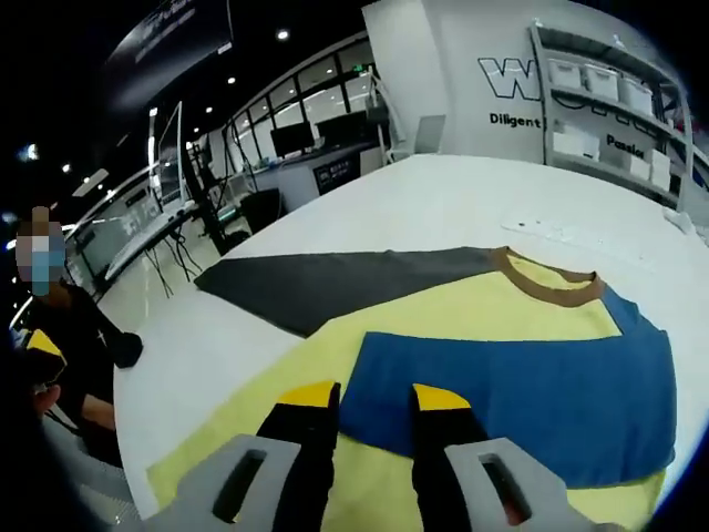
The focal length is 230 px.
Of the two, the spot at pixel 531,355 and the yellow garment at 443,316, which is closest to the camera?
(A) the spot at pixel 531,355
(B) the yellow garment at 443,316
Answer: A
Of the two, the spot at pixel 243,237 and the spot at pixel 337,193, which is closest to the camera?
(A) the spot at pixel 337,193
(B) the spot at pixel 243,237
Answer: A
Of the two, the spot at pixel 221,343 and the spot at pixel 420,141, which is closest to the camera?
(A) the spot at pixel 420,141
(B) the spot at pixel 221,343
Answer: B
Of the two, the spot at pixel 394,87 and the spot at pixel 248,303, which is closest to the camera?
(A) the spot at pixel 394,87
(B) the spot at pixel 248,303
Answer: B
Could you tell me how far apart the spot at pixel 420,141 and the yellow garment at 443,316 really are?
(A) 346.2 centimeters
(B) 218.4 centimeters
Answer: B
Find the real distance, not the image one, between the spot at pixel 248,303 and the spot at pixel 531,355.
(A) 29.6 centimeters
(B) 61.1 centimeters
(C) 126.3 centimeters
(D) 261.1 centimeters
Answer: A
